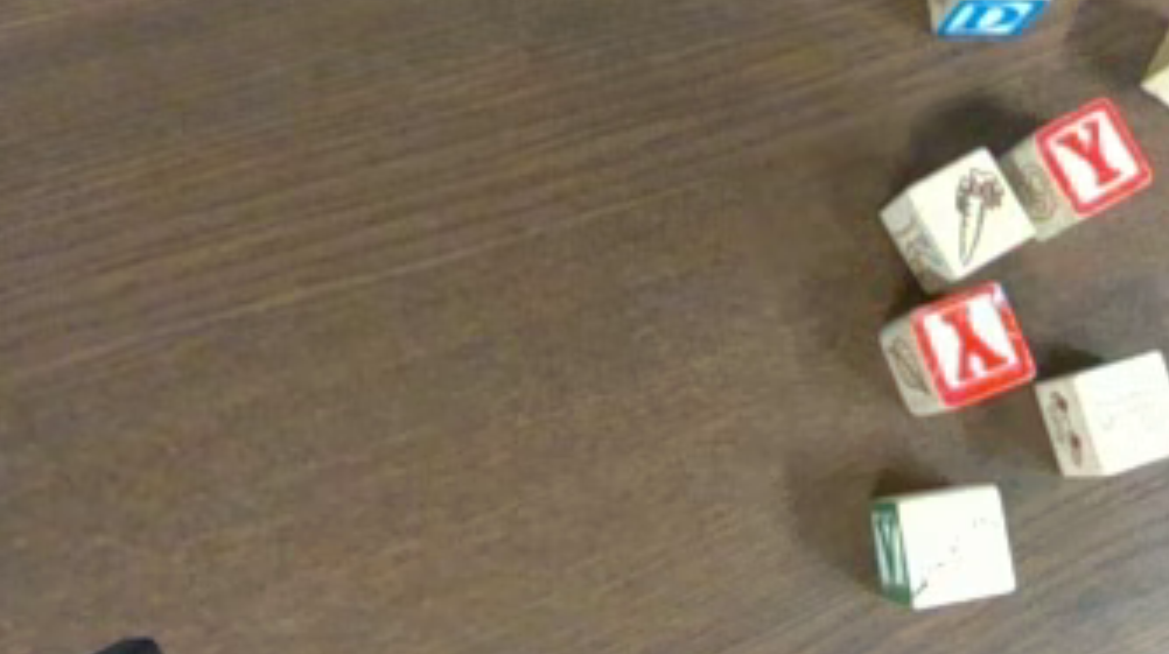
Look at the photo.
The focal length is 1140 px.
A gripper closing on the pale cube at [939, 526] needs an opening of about 37mm.
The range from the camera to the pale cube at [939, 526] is 319mm.
